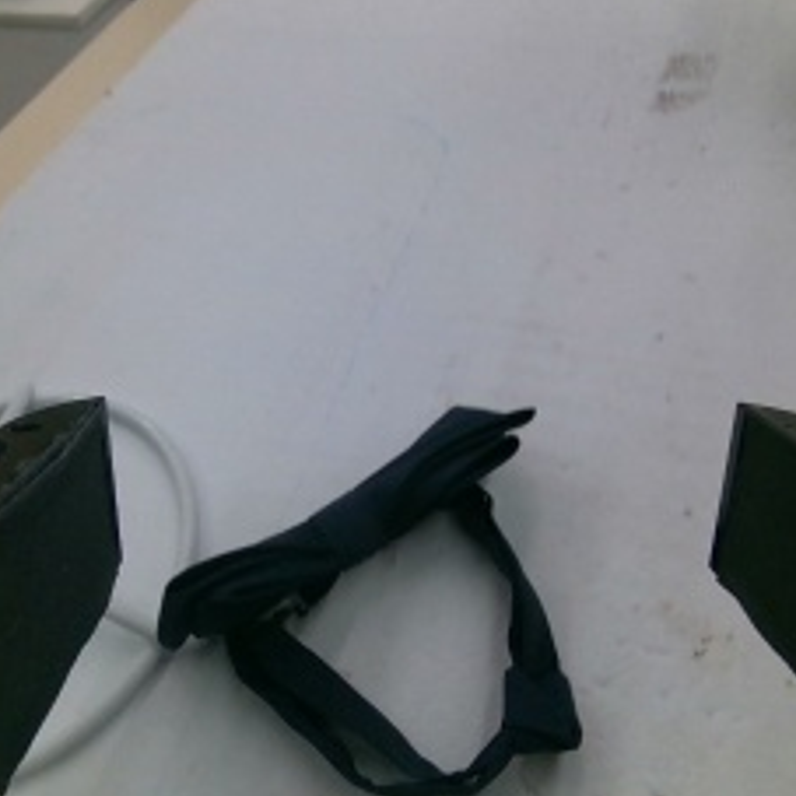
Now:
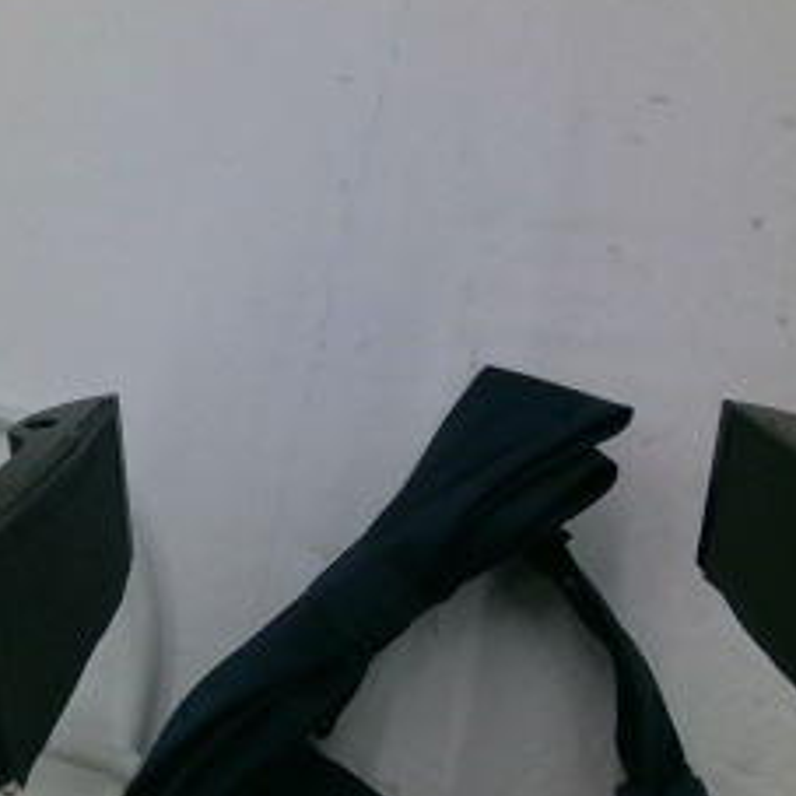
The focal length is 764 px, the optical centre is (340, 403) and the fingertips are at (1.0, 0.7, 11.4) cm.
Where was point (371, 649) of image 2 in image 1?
[345, 560]
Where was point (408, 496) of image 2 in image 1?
[384, 472]
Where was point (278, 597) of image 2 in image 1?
[287, 524]
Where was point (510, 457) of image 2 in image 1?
[452, 439]
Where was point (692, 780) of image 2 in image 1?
[561, 676]
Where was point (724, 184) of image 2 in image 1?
[639, 311]
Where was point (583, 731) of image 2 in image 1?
[492, 644]
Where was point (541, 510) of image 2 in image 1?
[462, 469]
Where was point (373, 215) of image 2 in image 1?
[392, 309]
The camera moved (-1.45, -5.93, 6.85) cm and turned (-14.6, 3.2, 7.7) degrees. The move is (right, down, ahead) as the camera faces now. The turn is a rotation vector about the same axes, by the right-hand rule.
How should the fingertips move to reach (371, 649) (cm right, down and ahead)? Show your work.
In image 1: (345, 560)
Lens distortion: small
With the camera's turn undone = (345, 560) rotated by (14.6, -3.2, -7.7) degrees = (310, 365)
Shift in y = 365 − 649 = -284 px
Pixels from centre = 365 − 403 = -38 px
Depth = (focal length × move down − pixels from centre × move ahead) / shift = (764 × (-5.93) − (-38) × 6.85) / (-284) = (-4530.52 − (-260.3)) / (-284) = -4270.22 / (-284) = 15.0 cm
Right of the camera = (x − centre x) × depth / focal length = (371 − 340) × 15.0 / 764 = 0.6 cm
Down from the camera = (y − centre y) × depth / focal length = (649 − 403) × 15.0 / 764 = 4.8 cm
From the fingertips = (right, down, depth) − fingertips = (0.6, 4.8, 15.0) − (1.0, 0.7, 11.4) = (-0.4, 4.1, 3.6) cm
Would closing now pinch that exact spot? no
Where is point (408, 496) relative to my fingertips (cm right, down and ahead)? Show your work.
In image 1: (384, 472)
Lens distortion: small
With the camera's turn undone = (384, 472) rotated by (14.6, -3.2, -7.7) degrees = (337, 273)
Shift in y = 273 − 496 = -223 px
Pixels from centre = 273 − 403 = -130 px
Depth = (focal length × move down − pixels from centre × move ahead) / shift = (764 × (-5.93) − (-130) × 6.85) / (-223) = (-4530.52 − (-890.5)) / (-223) = -3640.02 / (-223) = 16.3 cm
Right of the camera = (x − centre x) × depth / focal length = (408 − 340) × 16.3 / 764 = 1.5 cm
Down from the camera = (y − centre y) × depth / focal length = (496 − 403) × 16.3 / 764 = 2.0 cm
From the fingertips = (right, down, depth) − fingertips = (1.5, 2.0, 16.3) − (1.0, 0.7, 11.4) = (0.5, 1.3, 4.9) cm
Would closing now pinch that exact spot? no
